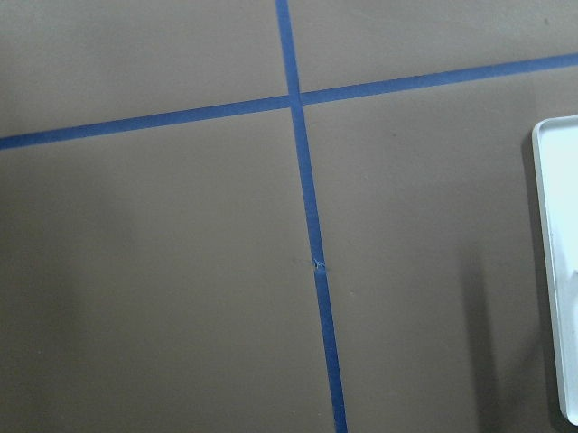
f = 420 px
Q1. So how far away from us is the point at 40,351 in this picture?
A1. 13.4 inches

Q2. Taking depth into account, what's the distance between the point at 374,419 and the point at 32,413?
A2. 11.0 inches

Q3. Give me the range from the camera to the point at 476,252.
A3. 13.2 inches

